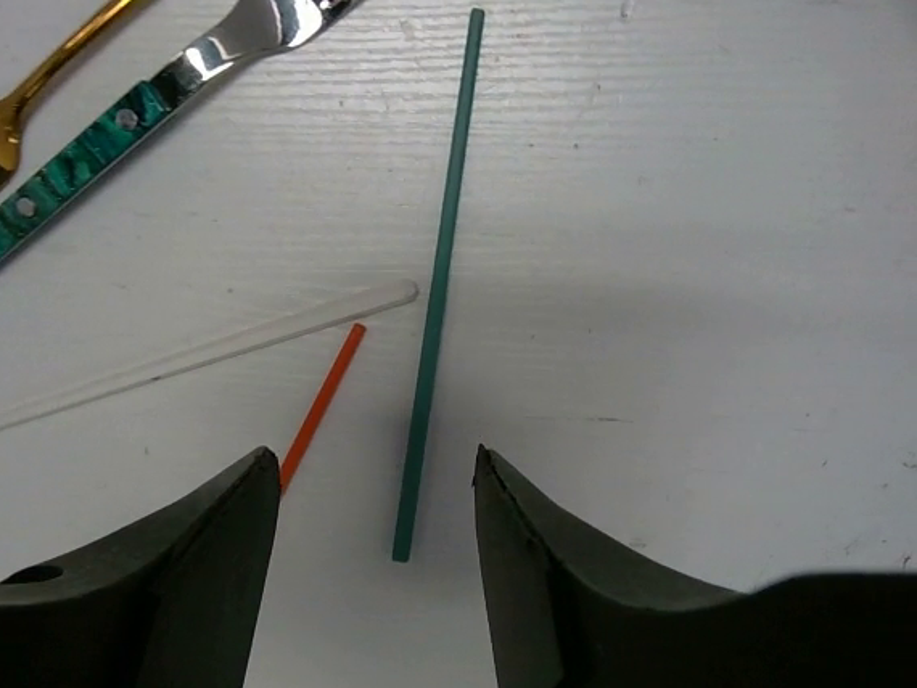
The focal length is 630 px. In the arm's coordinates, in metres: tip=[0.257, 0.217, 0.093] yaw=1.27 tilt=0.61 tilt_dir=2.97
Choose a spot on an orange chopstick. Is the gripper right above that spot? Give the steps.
Orange chopstick: at (340, 368)
Spot straight below the gripper: (405, 381)
Error right in the image ≈ -0.022 m
Error up in the image ≈ 0.005 m
Image right, in the arm's axes = (cos(yaw), sin(yaw)) = (cos(1.27), sin(1.27)) = (0.296, 0.955)
Image up, in the arm's axes = (-sin(yaw), cos(yaw)) = (-0.955, 0.296)
Move = error right × image right + error up × image up = -0.022 × (0.296, 0.955) + 0.005 × (-0.955, 0.296) = (-0.011, -0.020) m
New position = tip + move = (0.257, 0.217) + (-0.011, -0.020) = (0.246, 0.197) m
Length of the move = √((-0.011)² + (-0.020)²) = 0.023 m
Lined up (within 0.02 m)? 0.023 ≥ 0.02, so no
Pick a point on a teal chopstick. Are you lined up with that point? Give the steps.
Teal chopstick: at (464, 105)
Spot straight below the gripper: (405, 381)
Error right in the image ≈ 0.018 m
Error up in the image ≈ 0.090 m
Image right, in the arm's axes = (cos(yaw), sin(yaw)) = (cos(1.27), sin(1.27)) = (0.296, 0.955)
Image up, in the arm's axes = (-sin(yaw), cos(yaw)) = (-0.955, 0.296)
Move = error right × image right + error up × image up = 0.018 × (0.296, 0.955) + 0.090 × (-0.955, 0.296) = (-0.081, 0.044) m
New position = tip + move = (0.257, 0.217) + (-0.081, 0.044) = (0.176, 0.261) m
Length of the move = √((-0.081)² + 0.044²) = 0.092 m
Lined up (within 0.02 m)? 0.092 ≥ 0.02, so no
